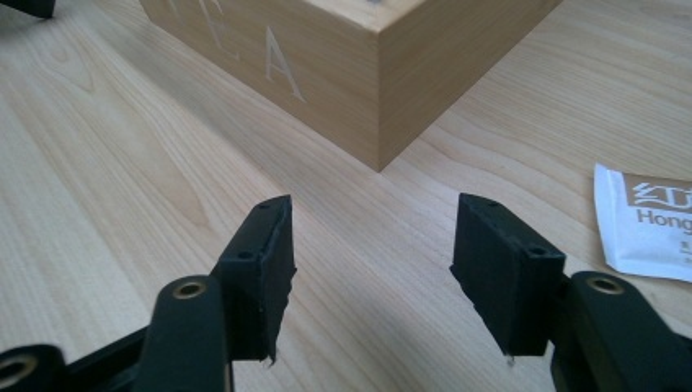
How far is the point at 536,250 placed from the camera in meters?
0.071

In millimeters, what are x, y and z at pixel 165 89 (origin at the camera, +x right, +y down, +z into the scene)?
(-114, -67, 223)

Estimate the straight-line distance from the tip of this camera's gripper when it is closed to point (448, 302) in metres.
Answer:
0.053

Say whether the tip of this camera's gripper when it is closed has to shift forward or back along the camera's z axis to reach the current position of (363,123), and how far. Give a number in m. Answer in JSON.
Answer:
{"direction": "forward", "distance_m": 0.041}

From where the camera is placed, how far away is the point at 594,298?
0.062m

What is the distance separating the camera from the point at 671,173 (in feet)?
0.533

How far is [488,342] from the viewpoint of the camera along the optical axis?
0.129 metres

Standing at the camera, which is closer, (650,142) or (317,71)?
(317,71)

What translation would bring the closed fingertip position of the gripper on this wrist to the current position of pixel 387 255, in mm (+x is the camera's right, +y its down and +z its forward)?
(9, 19, 38)

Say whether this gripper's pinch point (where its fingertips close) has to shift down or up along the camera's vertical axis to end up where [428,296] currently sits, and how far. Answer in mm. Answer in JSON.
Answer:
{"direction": "down", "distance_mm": 33}

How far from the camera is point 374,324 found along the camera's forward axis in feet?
0.443

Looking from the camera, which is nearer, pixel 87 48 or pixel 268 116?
pixel 268 116

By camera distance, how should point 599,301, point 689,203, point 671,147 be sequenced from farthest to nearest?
point 671,147 → point 689,203 → point 599,301

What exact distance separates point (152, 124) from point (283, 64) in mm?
92

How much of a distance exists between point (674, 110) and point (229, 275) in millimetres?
233

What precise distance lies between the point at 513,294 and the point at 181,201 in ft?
0.505

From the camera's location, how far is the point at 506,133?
0.183 metres

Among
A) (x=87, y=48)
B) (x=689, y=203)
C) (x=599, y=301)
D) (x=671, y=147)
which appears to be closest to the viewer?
(x=599, y=301)

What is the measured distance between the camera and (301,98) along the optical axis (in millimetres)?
180

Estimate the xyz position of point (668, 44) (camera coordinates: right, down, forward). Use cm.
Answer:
(19.3, -9.0, 21.1)

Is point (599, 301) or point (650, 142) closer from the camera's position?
point (599, 301)

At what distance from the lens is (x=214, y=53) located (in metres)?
0.221

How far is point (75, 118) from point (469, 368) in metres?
0.250

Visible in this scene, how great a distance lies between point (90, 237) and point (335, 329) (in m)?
0.124

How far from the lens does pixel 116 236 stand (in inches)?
6.52

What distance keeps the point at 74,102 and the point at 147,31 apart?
77mm

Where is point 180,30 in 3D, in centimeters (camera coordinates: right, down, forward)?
(-11.1, -11.2, 23.8)
